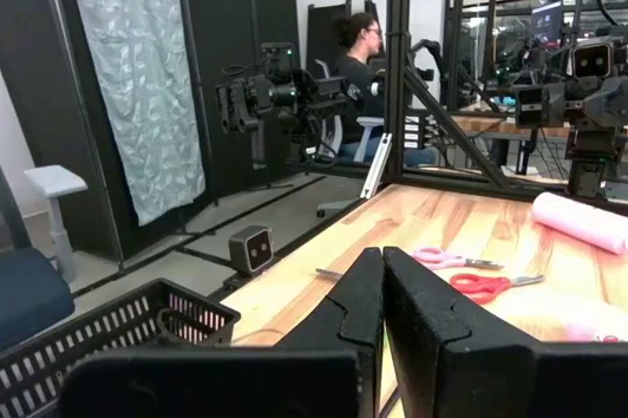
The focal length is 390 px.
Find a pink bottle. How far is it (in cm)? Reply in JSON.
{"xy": [609, 230], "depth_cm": 50.6}
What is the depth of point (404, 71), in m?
0.738
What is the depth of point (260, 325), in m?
0.380
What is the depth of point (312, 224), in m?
2.754
